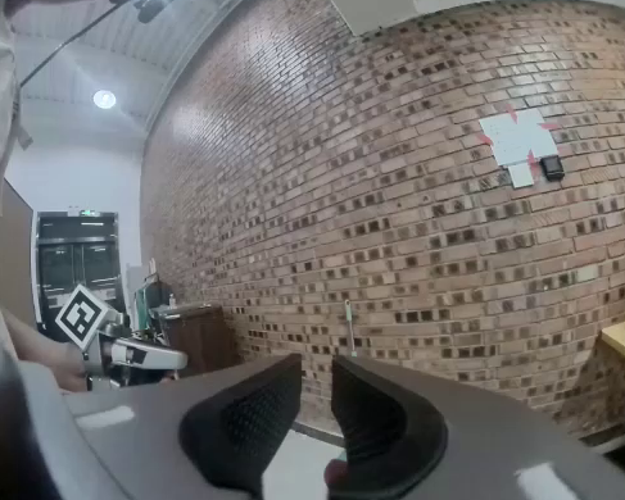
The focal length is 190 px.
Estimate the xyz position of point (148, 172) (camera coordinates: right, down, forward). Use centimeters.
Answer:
(-371.5, -180.5, 351.6)

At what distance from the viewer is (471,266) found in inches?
24.69

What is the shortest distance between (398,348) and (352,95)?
1.304 metres

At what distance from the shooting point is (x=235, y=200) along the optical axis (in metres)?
1.442

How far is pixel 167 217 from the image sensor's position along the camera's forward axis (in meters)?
2.468

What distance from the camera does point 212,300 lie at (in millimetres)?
1711

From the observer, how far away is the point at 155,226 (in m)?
2.899

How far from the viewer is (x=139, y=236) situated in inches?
148.97

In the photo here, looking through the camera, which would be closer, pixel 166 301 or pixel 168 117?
pixel 166 301

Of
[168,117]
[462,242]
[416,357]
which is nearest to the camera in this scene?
[462,242]

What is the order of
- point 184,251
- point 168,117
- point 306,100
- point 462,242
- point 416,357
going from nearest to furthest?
point 462,242 < point 416,357 < point 306,100 < point 184,251 < point 168,117

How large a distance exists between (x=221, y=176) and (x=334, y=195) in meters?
1.150

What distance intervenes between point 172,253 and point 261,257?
1.890 m

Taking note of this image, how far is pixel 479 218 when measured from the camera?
60.9 centimetres

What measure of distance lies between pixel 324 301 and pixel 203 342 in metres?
0.959

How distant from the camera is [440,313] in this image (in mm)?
690

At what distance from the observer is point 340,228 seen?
951mm

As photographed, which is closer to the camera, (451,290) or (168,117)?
(451,290)

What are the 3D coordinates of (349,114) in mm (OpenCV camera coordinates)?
(190, -712, 900)

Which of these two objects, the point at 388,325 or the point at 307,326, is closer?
the point at 388,325

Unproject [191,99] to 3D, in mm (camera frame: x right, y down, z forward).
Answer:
(-1753, -2216, 2186)

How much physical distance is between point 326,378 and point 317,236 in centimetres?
83.7

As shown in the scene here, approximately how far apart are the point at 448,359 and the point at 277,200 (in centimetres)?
123.8
